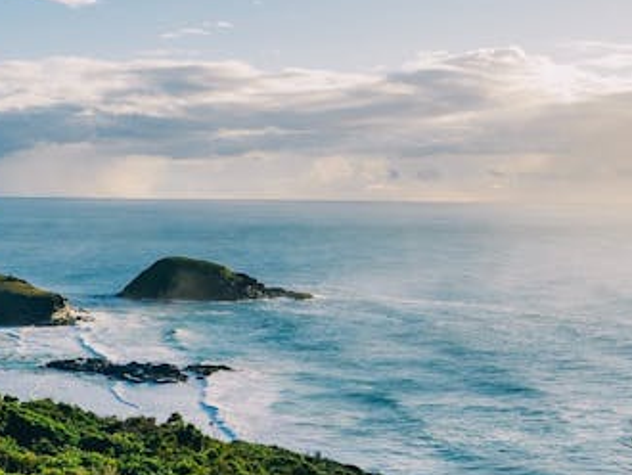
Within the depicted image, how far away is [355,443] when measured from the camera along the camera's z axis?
180ft

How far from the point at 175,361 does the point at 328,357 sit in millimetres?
13415

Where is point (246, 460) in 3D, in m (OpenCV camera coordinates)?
(-3.29, 9.97, 41.40)

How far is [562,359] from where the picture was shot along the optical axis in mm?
78173

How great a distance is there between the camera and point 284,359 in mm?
80237

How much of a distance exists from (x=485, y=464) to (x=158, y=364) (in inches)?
1296

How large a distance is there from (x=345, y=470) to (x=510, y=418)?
1772cm

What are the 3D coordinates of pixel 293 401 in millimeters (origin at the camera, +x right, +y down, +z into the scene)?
(-1780, 11548, 65431)

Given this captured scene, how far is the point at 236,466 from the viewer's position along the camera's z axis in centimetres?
3881

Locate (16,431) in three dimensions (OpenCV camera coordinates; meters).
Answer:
(-13.09, 8.41, 38.68)

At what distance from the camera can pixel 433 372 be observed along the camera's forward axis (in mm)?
72919

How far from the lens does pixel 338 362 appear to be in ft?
254

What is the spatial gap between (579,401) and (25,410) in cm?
3786

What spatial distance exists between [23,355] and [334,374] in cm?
2769

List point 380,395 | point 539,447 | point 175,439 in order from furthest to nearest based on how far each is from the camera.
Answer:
1. point 380,395
2. point 539,447
3. point 175,439

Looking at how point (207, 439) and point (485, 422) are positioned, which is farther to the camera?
point (485, 422)

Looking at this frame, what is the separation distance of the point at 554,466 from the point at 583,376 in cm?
2243

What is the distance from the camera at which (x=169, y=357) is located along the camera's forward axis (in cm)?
7982

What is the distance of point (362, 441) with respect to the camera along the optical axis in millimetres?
55148

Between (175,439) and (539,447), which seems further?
(539,447)

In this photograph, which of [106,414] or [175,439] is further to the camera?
[106,414]

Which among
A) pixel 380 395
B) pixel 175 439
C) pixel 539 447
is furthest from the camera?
pixel 380 395

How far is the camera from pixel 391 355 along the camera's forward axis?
263ft
